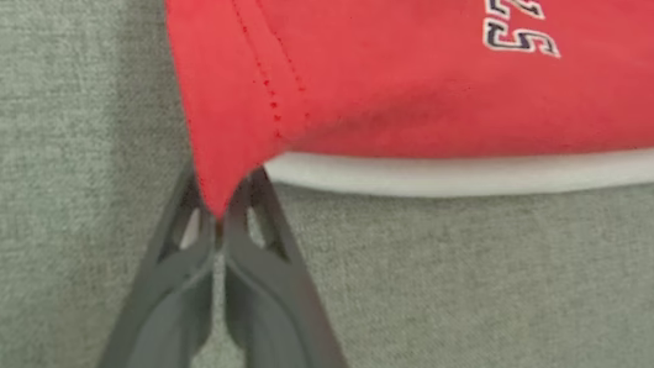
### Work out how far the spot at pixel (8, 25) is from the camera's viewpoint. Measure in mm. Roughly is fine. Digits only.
97

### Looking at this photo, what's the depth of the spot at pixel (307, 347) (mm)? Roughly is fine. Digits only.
70

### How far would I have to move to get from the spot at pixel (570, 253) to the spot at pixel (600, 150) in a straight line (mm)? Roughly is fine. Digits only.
28

